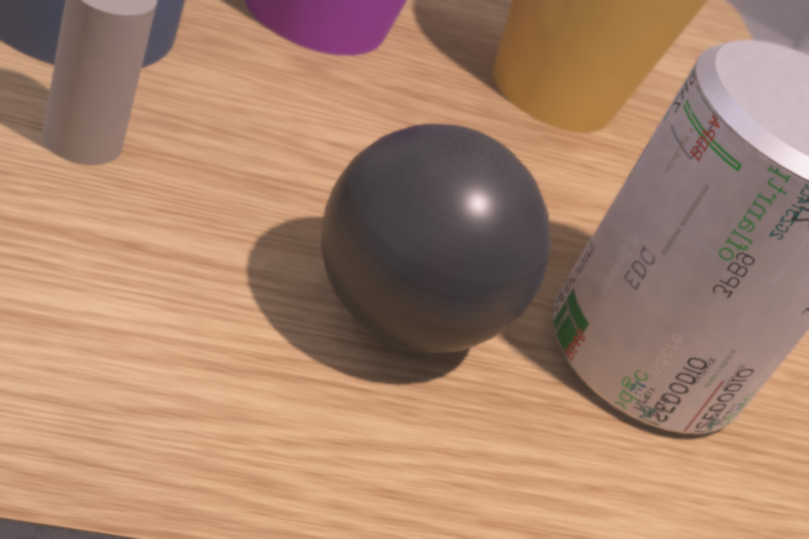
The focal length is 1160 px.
The surface at (329, 181) and the can located at (701, 249) differ in depth, and the closer of them is the can located at (701, 249).
Straight-line distance, the can located at (701, 249) to the surface at (784, 404): 0.107 m.
Comparing the ball located at (436, 237) and the surface at (669, 89), the smaller distance from the camera belongs to the ball located at (436, 237).
The surface at (47, 120) is at a depth of 0.377 m.
In this image, the depth of the surface at (96, 219) is roughly 0.364 m.
